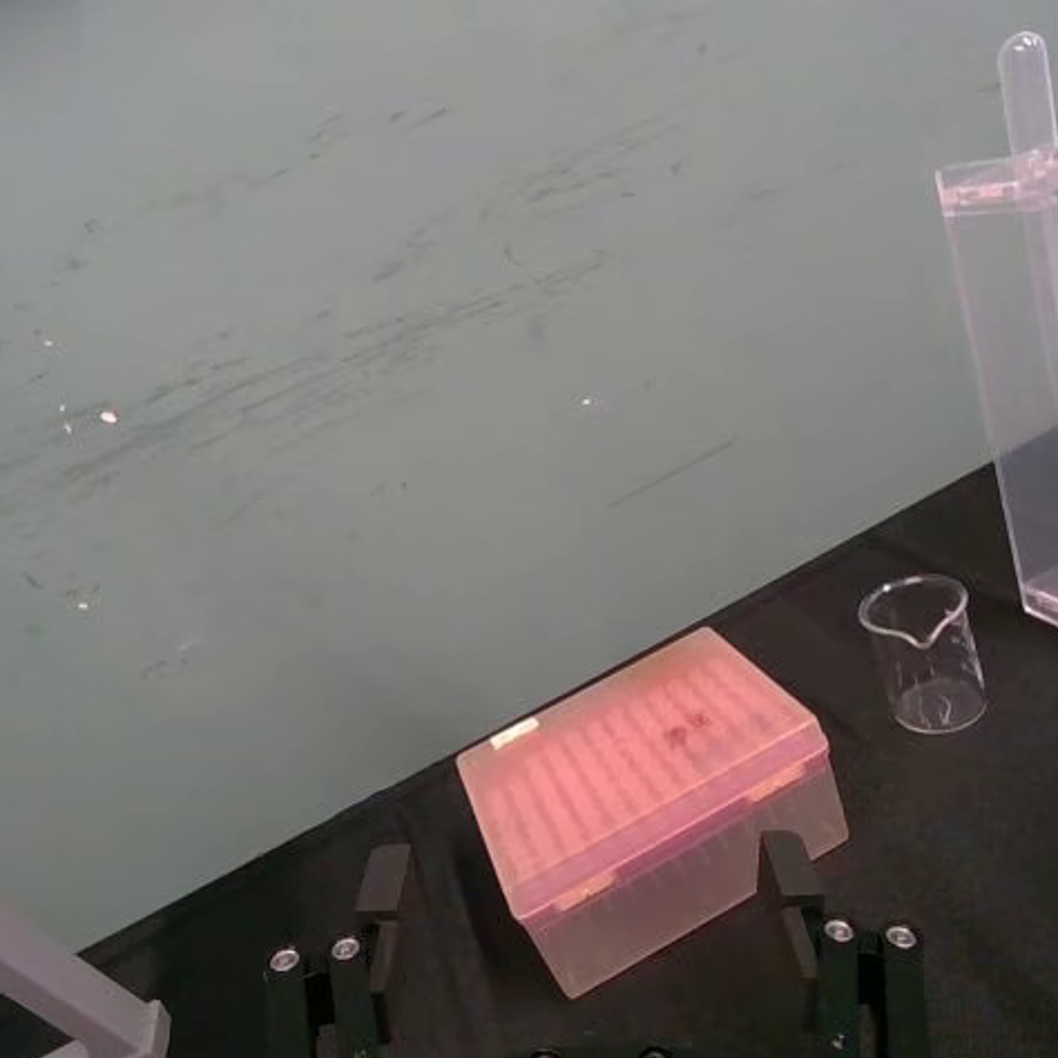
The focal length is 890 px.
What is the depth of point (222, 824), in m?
0.68
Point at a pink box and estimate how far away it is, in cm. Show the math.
Position in the image: (650, 791)
Opposite edges: (501, 885), (813, 715)
Size in the image = √((813 − 501)² + (885 − 715)²) = 355 px
Actual size ≈ 11.7 cm
Depth = focal length × actual size ÷ size in the image = 890 × 11.7 ÷ 355 = 29.3 cm
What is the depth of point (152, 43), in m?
0.52
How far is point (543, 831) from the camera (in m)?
0.30
